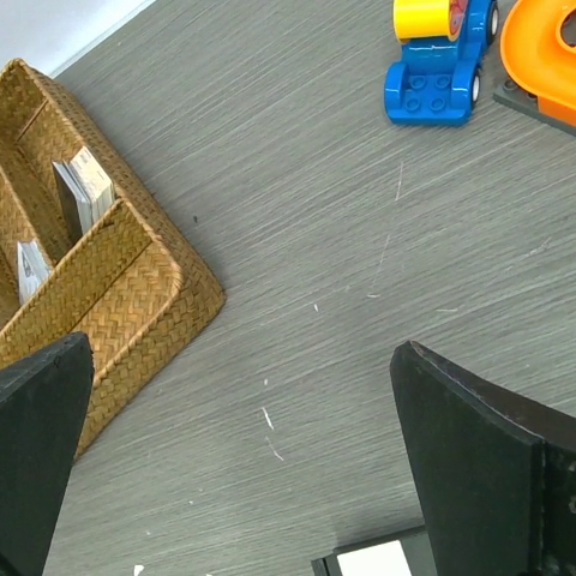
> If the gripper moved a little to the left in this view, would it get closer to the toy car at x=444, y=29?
no
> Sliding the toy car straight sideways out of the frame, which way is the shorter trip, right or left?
right
